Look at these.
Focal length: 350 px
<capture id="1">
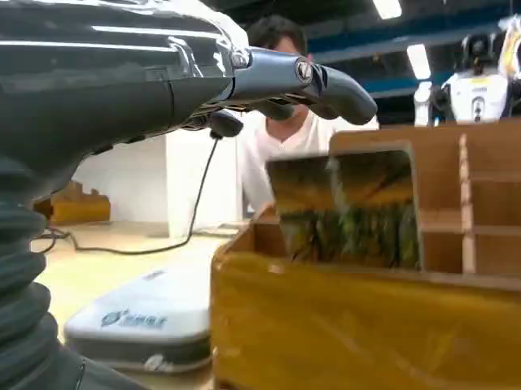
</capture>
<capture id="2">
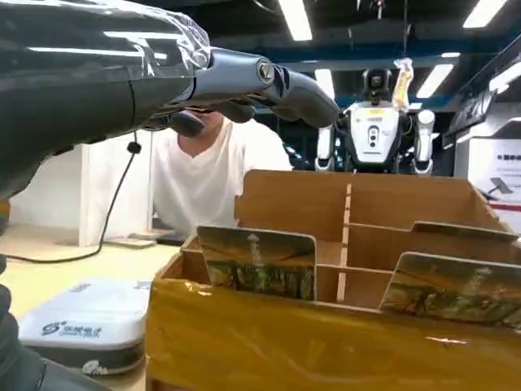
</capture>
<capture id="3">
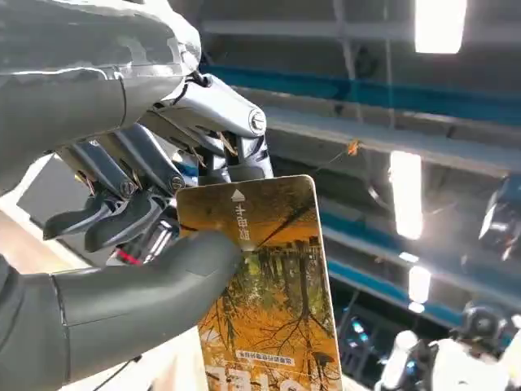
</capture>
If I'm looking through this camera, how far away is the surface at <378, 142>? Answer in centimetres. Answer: 240.8 cm
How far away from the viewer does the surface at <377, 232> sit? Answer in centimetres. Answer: 377.4 cm
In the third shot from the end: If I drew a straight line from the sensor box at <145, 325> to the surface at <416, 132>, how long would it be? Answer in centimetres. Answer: 21.6 cm
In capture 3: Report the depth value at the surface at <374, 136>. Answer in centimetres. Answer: 243.5 cm
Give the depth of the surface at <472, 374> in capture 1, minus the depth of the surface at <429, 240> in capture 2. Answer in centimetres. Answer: -11.8 cm
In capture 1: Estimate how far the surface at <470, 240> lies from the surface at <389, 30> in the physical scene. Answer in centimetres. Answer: 393.4 cm
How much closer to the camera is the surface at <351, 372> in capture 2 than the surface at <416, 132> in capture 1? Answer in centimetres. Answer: 8.2 cm
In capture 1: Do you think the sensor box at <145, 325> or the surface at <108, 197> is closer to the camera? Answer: the sensor box at <145, 325>
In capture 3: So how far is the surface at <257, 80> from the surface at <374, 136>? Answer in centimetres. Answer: 101.9 cm
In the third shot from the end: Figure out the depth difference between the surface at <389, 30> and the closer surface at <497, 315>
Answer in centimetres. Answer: 336.2 cm
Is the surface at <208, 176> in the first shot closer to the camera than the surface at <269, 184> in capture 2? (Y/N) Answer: N
